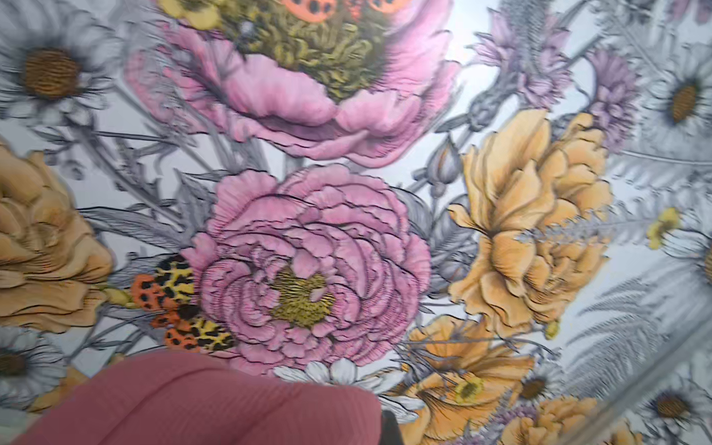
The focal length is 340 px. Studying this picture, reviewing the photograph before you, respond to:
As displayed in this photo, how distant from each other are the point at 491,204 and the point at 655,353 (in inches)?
21.47

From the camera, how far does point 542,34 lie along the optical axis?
385 mm

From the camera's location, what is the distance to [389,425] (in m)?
0.084

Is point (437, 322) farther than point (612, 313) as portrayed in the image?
No

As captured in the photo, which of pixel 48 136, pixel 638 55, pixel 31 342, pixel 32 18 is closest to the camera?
pixel 32 18

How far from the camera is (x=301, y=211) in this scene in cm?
43.2

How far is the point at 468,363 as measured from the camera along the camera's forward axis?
593 millimetres

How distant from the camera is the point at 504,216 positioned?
47.7cm

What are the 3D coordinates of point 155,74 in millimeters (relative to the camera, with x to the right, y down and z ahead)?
(-195, -135, 352)

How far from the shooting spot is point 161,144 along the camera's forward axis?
37.9cm

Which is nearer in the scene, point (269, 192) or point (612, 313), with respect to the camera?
point (269, 192)

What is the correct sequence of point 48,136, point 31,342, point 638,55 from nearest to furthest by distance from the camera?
point 48,136 → point 638,55 → point 31,342

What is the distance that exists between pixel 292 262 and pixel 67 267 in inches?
10.28

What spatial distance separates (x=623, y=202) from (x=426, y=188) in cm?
31.7

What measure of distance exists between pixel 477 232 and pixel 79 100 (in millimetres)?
479

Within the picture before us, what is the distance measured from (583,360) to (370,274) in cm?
48.9

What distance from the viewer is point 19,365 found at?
465mm

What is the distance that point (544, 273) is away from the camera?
531 mm

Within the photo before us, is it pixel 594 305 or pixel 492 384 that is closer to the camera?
pixel 594 305

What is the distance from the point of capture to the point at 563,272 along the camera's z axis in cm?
53.7

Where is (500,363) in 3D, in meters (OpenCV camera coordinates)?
(0.269, 0.245, 0.605)

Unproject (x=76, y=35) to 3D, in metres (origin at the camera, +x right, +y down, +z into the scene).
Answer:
(-0.254, -0.158, 0.332)

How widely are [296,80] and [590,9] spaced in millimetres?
336
